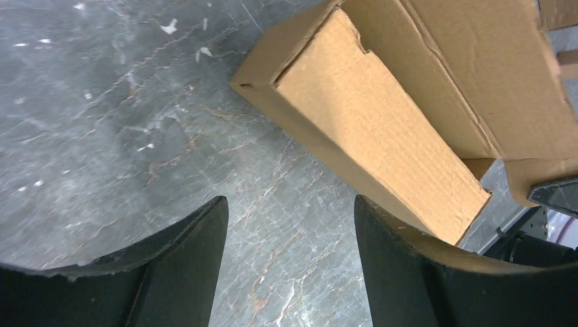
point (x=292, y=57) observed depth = 13.2cm
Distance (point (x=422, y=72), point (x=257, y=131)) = 11.8cm
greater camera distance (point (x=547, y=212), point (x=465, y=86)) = point (x=547, y=212)
